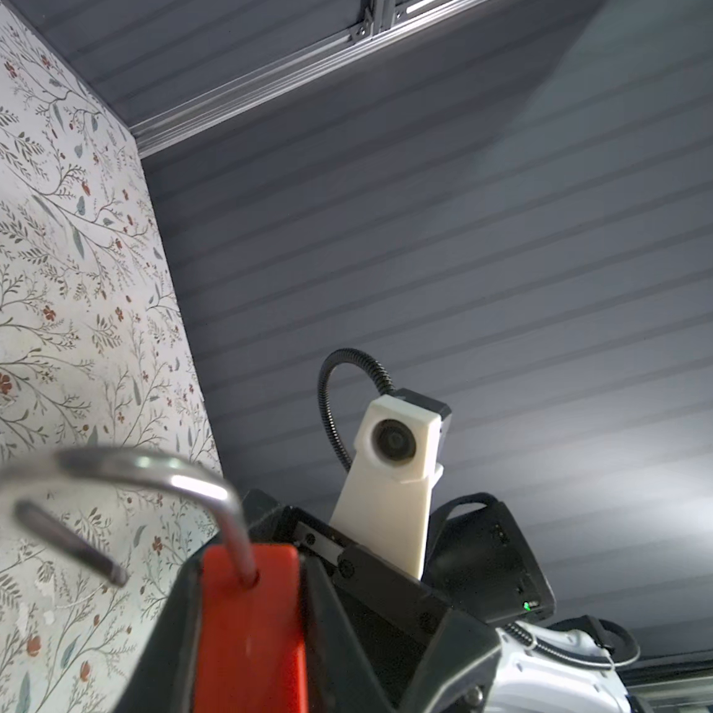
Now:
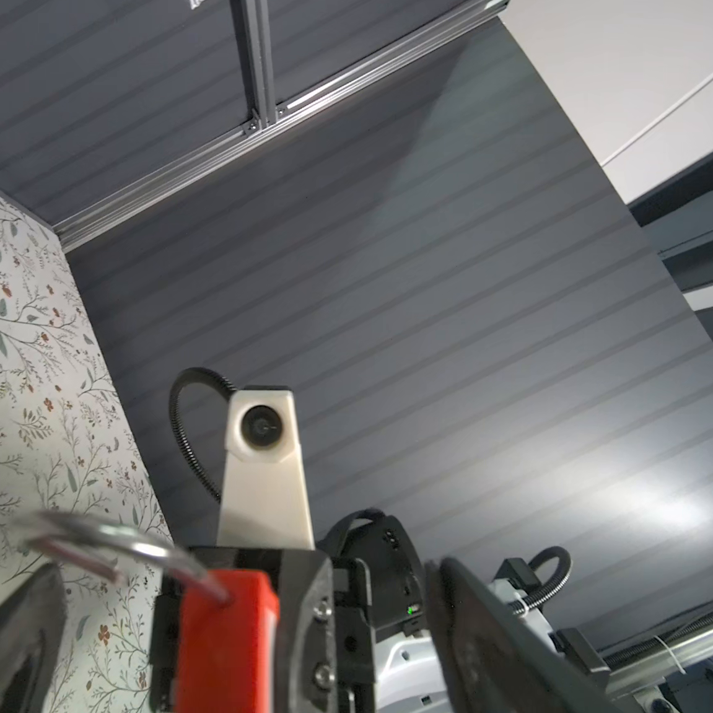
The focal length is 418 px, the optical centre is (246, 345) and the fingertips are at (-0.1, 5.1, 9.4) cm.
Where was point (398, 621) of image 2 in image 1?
[510, 616]
